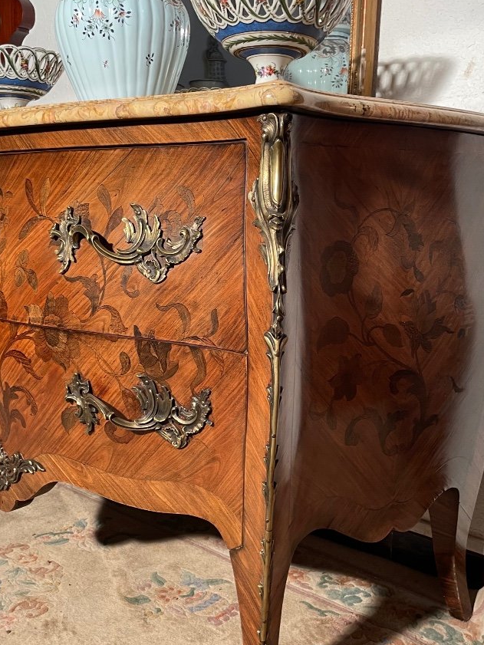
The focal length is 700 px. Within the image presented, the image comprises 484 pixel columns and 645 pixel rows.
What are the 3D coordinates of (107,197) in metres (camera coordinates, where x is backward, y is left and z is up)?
(-0.97, 0.19, 0.17)

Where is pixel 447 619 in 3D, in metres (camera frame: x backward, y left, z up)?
(-1.26, -0.37, -0.54)

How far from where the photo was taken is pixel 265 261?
83 centimetres

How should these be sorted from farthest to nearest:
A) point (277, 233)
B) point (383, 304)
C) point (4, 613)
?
point (4, 613) > point (383, 304) > point (277, 233)

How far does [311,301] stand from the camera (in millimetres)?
878

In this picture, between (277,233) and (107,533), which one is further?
(107,533)

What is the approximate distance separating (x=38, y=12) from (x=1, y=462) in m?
1.58

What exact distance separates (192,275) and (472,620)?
82 centimetres

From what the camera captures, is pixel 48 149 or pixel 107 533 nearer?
pixel 48 149

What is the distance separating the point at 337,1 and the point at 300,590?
104 cm

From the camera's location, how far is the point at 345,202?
90cm

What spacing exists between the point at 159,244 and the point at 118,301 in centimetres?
11

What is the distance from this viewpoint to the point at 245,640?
944 millimetres

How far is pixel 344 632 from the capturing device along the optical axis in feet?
3.95

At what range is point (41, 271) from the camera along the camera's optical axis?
1.05 meters

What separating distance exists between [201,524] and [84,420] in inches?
26.8

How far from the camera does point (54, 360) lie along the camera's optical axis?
107 centimetres

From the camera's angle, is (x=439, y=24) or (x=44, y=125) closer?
(x=44, y=125)

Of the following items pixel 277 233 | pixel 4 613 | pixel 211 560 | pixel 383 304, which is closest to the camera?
pixel 277 233

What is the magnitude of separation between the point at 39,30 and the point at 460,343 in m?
1.75

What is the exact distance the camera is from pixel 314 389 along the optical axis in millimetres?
899

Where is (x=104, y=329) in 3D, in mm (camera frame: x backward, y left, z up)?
(-992, 195, -10)

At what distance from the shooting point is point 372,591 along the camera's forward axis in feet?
4.41
